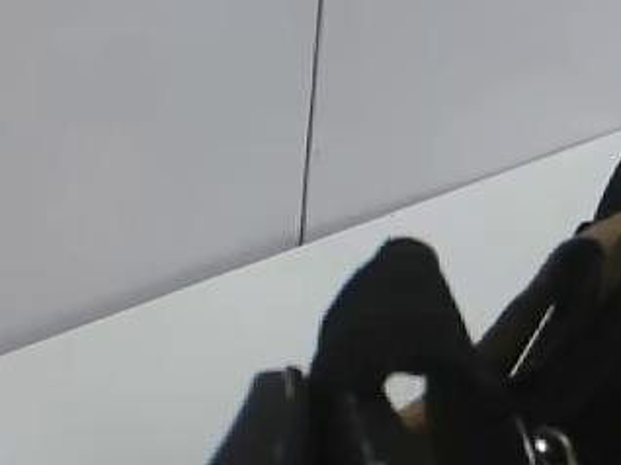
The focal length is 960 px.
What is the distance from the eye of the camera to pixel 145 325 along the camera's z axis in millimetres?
488

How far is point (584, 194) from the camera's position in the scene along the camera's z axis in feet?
2.14

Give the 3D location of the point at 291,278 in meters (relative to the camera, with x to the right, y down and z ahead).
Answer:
(-0.010, 0.026, 0.537)

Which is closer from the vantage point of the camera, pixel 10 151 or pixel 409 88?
pixel 10 151

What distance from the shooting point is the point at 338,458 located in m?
0.10

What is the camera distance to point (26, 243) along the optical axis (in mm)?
455

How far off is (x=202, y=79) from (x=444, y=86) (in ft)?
0.63

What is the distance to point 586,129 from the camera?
0.75 metres

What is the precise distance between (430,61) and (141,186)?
0.687ft

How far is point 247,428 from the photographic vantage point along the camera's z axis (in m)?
0.10

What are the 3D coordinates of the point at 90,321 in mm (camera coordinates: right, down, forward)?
(-114, 46, 501)

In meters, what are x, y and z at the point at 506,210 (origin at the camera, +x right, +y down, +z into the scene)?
(0.129, -0.015, 0.631)

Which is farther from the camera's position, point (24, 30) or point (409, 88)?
point (409, 88)

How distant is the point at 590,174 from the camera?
0.68 metres

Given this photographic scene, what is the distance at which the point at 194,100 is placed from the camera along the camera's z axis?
18.93 inches

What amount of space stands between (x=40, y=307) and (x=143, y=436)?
9.9cm

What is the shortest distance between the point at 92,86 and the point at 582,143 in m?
0.45

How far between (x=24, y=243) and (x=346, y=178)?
0.21 meters

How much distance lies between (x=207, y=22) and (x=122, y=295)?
151 mm

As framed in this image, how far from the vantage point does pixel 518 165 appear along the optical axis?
2.325ft
